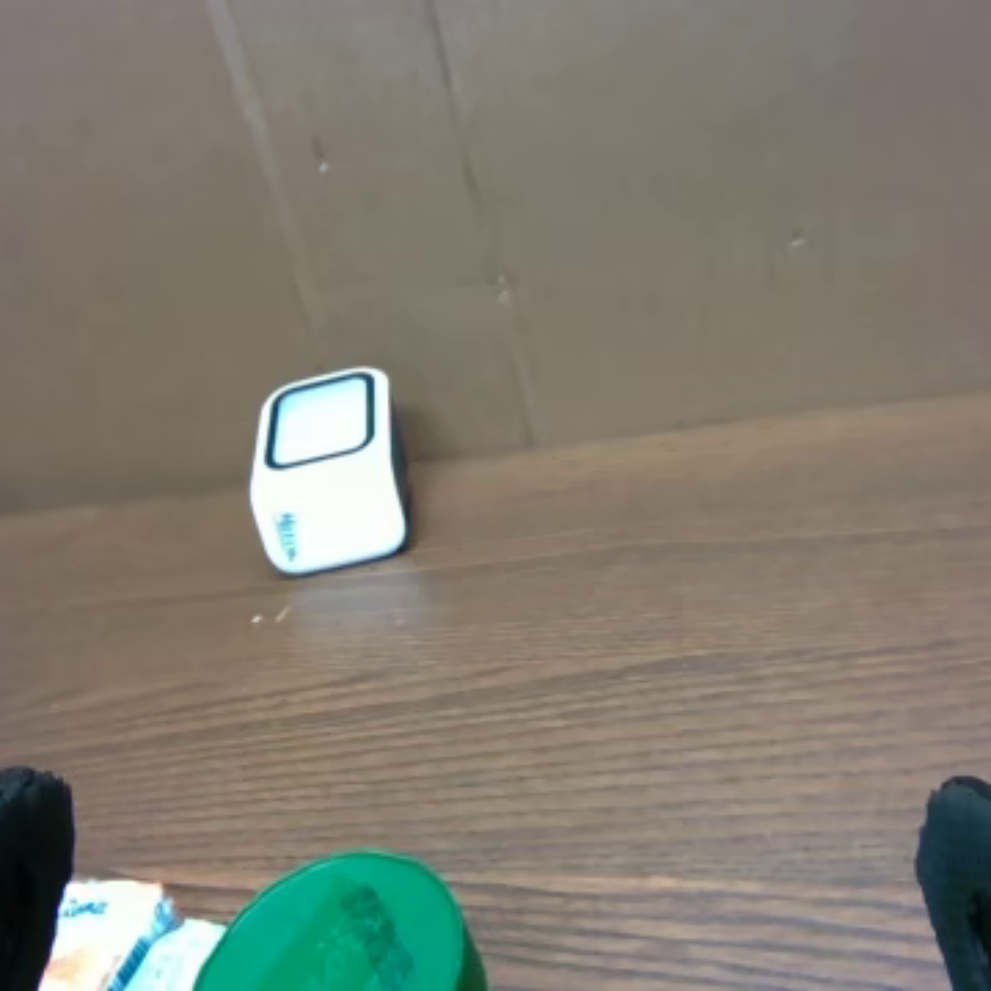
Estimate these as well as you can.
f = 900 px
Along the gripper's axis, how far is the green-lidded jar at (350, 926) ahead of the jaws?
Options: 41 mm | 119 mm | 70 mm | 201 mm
70 mm
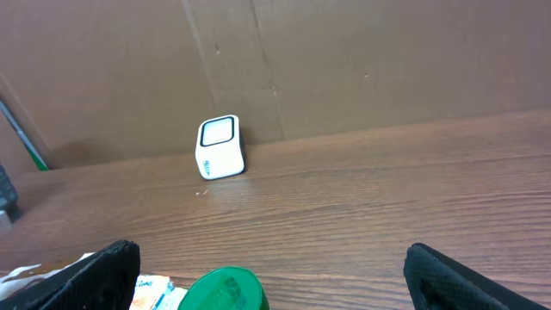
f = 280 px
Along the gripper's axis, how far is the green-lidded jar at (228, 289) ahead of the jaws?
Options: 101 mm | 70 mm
70 mm
